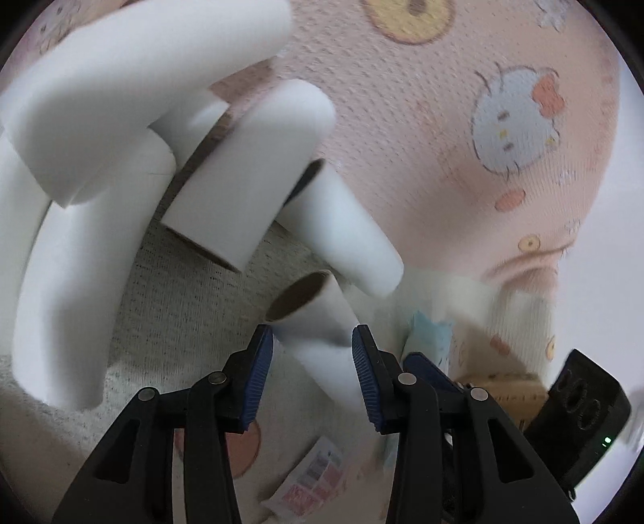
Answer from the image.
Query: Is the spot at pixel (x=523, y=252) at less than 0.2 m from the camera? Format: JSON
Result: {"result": false}
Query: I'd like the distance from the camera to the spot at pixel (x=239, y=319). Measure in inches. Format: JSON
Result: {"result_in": 5.0}
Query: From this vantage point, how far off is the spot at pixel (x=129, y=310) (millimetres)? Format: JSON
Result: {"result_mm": 86}
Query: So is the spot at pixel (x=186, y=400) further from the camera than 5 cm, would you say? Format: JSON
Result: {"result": true}
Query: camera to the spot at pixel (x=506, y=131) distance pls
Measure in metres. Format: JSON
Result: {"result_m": 0.175}
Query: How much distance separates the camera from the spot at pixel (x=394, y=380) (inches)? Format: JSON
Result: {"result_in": 3.0}
